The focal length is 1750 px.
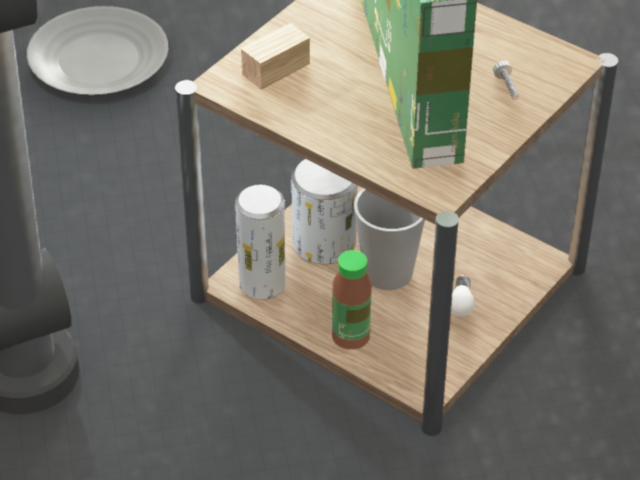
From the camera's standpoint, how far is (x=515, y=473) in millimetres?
1821

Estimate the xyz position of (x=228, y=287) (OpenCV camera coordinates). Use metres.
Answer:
(-0.104, 0.054, 1.988)

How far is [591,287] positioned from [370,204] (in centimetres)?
27.5

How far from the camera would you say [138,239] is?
2.065 m

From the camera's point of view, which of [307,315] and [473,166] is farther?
[307,315]

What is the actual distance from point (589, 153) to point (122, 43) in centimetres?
71.8

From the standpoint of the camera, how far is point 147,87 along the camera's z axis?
2264mm

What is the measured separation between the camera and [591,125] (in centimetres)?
186.9

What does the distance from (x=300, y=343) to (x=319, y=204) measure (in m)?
0.155

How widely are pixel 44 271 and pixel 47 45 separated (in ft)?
1.912

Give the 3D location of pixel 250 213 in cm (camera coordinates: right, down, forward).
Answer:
(-7.5, -2.8, 188.2)

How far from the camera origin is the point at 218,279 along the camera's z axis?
6.552 feet

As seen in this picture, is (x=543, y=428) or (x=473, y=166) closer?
(x=473, y=166)

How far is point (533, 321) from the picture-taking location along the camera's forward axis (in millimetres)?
1973

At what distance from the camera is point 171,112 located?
222.9 cm

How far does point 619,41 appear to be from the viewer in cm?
233.5

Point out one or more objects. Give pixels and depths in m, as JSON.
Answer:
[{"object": "cup", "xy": [387, 240], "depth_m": 1.916}, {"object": "bottle", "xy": [351, 302], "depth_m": 1.869}]

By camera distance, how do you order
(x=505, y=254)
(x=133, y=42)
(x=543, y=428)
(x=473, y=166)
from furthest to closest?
(x=133, y=42), (x=505, y=254), (x=543, y=428), (x=473, y=166)
